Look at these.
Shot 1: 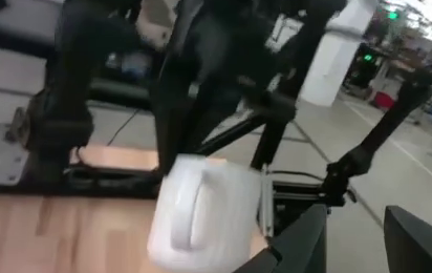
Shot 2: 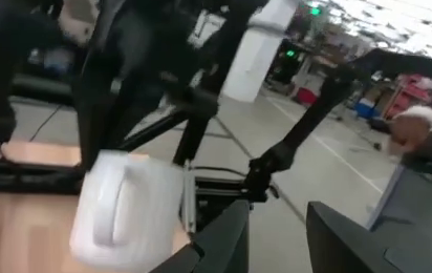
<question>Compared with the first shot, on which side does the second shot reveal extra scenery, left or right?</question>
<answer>right</answer>
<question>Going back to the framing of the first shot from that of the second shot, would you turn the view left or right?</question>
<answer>left</answer>
